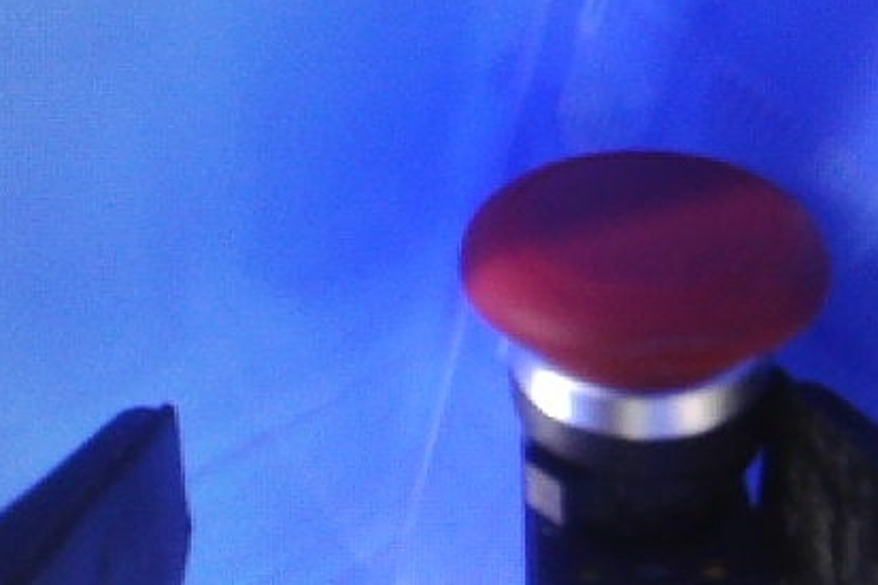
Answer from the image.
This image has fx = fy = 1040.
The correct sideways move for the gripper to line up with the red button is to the right.
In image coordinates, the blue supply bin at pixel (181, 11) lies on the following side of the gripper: left.
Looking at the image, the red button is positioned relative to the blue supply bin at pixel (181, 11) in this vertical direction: down.
